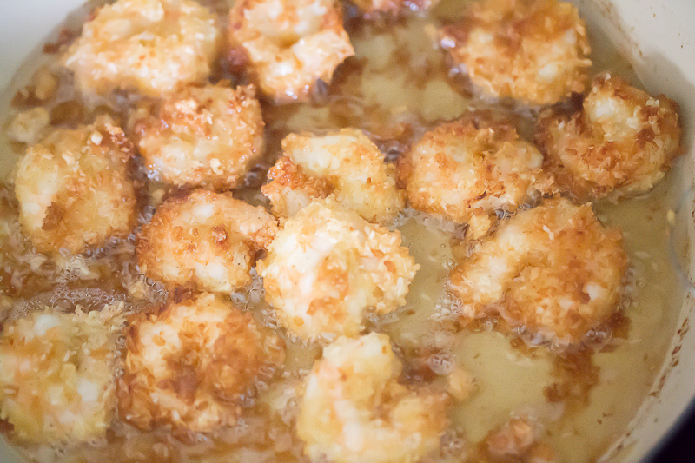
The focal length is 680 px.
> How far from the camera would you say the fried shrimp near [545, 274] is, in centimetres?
18.7 centimetres.
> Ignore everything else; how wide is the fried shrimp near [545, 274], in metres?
0.039 metres.
